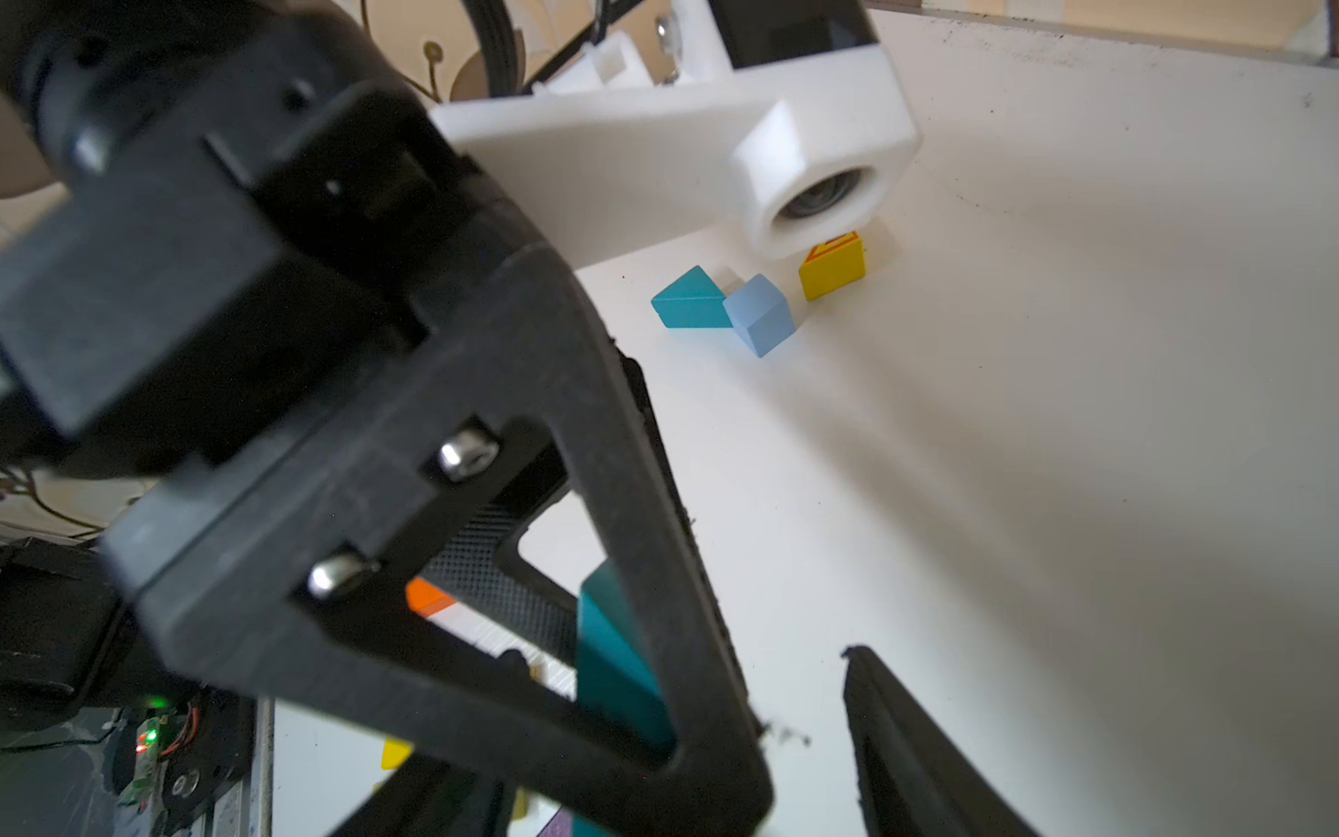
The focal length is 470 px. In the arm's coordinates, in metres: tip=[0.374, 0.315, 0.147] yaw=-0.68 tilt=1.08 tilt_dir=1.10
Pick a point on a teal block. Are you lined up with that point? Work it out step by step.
Teal block: pixel (690, 303)
Where the gripper would land if it went straight down: (676, 680)
Error right in the picture: about -0.033 m (measured in the arm's xy plane; from this camera angle, the point appears right of the landing spot)
Error up in the picture: about 0.215 m
Picture right, in the arm's axes = (cos(yaw), sin(yaw)) = (cos(-0.68), sin(-0.68)) = (0.778, -0.629)
Picture up, in the arm's axes = (-sin(yaw), cos(yaw)) = (0.629, 0.778)
Move = error right * picture right + error up * picture up = -0.033 * (0.778, -0.629) + 0.215 * (0.629, 0.778) = (0.110, 0.188) m
New position = tip + move = (0.374, 0.315) + (0.110, 0.188) = (0.484, 0.503) m
Distance to move = sqrt(0.110^2 + 0.188^2) = 0.218 m
Lined up (within 0.02 m)? 0.218 >= 0.02, so no
